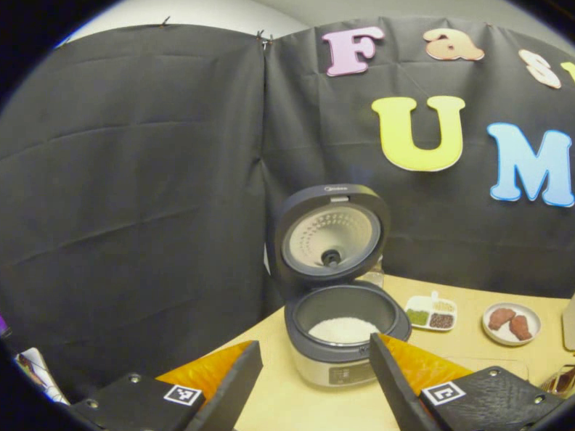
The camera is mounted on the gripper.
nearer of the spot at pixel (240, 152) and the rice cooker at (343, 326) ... The rice cooker at (343, 326)
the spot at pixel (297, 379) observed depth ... 387 millimetres
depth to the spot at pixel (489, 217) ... 571 millimetres
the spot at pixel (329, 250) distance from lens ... 490 millimetres
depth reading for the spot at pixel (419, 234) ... 749 millimetres
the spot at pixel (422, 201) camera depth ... 725 millimetres
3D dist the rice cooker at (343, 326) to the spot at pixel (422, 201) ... 565 millimetres
